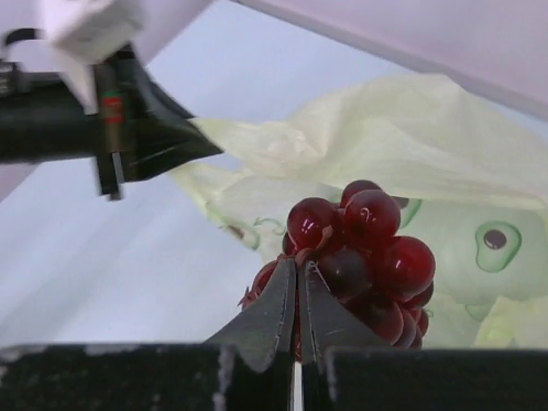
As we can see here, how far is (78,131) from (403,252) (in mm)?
209

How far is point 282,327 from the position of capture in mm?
87

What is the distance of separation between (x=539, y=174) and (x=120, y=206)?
21.61 inches

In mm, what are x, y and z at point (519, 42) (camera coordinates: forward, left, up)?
(455, -265, 176)

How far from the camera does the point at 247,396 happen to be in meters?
0.043

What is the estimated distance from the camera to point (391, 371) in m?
0.034

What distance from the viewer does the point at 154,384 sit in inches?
1.34

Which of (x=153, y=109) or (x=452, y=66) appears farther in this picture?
(x=452, y=66)

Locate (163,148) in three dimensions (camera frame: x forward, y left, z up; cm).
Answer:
(32.7, 8.2, 4.3)

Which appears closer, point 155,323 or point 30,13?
point 155,323

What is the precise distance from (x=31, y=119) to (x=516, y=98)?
0.511 metres

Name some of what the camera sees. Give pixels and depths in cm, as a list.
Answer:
- dark red grapes (363, 250): 15.4 cm

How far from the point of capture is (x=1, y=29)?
0.664 m

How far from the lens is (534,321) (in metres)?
0.387

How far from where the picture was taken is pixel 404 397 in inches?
1.27

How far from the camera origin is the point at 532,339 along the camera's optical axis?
380 mm

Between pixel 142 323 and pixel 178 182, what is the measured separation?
24.8cm
